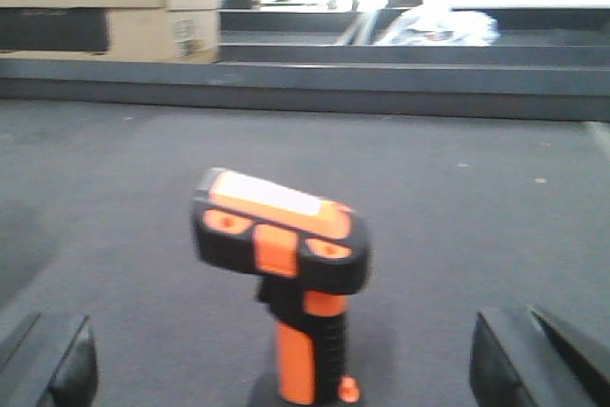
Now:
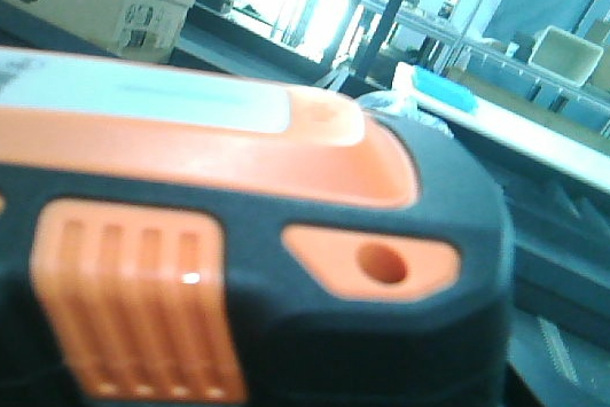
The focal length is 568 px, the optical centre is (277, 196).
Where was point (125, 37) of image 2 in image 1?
[178, 50]
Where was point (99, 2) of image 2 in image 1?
[150, 31]
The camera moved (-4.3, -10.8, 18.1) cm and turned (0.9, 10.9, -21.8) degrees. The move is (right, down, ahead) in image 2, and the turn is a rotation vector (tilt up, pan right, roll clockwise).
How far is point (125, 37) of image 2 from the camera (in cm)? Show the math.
Match in image 1: (178, 50)
Lens distortion: small
Corrected for the turn = (178, 50) rotated by (-0.9, -10.9, 21.8) degrees = (129, 5)
Disparity in y = 5 - 37 = -32 px
Pixels from centre = 5 - 196 = -191 px
Depth = (focal length * move down - pixels from centre * move ahead) / disparity = (568 * (-10.8) - (-191) * 18.1) / (-32) = (-6134.4 - (-3457.1)) / (-32) = -2677.3 / (-32) = 83.7 cm
